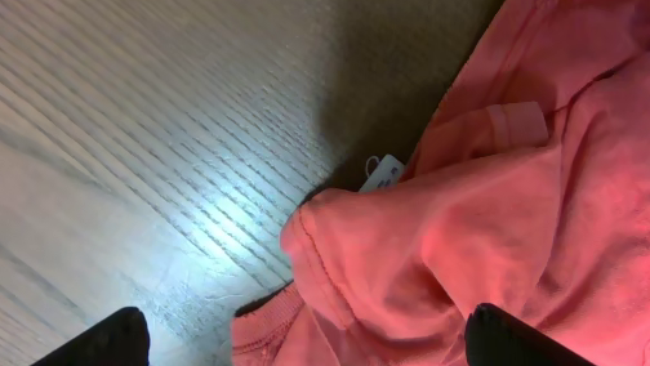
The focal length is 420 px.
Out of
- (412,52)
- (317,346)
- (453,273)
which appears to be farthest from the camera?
(317,346)

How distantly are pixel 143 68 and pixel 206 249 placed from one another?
88 mm

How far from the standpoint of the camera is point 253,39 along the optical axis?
17.8 centimetres

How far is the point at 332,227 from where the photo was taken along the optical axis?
15.0 cm

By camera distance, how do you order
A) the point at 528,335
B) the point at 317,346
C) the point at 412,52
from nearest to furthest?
1. the point at 528,335
2. the point at 412,52
3. the point at 317,346

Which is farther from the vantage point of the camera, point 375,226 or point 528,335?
point 375,226

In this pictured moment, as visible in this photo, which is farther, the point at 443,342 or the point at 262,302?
the point at 262,302

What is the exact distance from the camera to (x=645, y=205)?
0.154 metres

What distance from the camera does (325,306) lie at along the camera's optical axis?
16.2 cm

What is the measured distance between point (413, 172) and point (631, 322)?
0.096 meters

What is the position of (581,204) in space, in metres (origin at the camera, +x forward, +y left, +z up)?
(0.157, -0.094, -0.008)

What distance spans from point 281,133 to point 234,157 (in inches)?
0.98

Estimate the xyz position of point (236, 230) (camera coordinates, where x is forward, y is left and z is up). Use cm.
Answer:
(19.8, 4.2, -2.2)

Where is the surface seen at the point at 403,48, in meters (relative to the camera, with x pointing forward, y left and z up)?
(0.176, -0.032, 0.056)

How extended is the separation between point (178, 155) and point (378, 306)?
0.364ft

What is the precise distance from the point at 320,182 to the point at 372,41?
0.064 meters

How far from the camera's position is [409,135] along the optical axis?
184mm

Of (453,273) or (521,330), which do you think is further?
(453,273)

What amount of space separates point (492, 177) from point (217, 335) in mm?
152

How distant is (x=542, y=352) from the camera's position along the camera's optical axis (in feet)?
0.236

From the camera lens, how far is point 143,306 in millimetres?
209

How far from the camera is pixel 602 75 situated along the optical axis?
0.160 meters

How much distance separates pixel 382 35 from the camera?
175 mm
